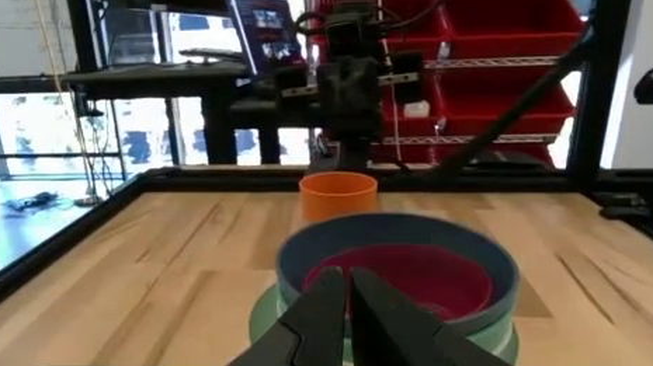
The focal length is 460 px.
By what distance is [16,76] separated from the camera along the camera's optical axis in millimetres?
2982

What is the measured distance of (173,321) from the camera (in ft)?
1.33

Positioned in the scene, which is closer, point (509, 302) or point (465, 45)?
point (509, 302)

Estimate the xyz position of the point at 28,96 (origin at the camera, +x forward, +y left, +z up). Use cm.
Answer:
(317.7, 214.7, 62.8)

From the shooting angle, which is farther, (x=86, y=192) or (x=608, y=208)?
(x=86, y=192)

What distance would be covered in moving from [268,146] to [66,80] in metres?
0.53

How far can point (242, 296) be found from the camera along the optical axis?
1.480 feet

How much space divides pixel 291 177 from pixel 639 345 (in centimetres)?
55.6

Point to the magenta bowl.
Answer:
(403, 278)

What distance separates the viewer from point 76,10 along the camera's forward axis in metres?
1.15

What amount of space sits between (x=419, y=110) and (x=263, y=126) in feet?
4.04

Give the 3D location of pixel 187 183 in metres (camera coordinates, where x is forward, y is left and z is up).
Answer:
(0.794, 0.247, 0.000)

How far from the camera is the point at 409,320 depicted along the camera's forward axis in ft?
0.24

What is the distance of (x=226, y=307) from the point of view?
1.413ft

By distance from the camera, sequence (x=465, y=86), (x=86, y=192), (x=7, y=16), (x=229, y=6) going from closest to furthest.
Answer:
(x=229, y=6) < (x=465, y=86) < (x=7, y=16) < (x=86, y=192)

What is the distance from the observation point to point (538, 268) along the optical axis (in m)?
0.51

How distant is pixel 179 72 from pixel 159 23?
2.37 metres

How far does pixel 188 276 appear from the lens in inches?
19.29
